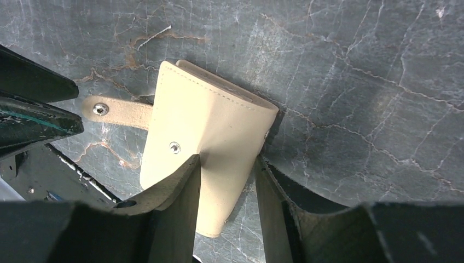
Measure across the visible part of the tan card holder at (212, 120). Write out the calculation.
True size ≈ 12.2 cm
Edge pixels: (92, 96), (248, 175)
Size in the image = √((248 − 92)² + (175 − 96)²) = 175 px
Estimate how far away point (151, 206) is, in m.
0.07
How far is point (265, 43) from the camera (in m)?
0.13
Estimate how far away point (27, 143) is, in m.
0.14
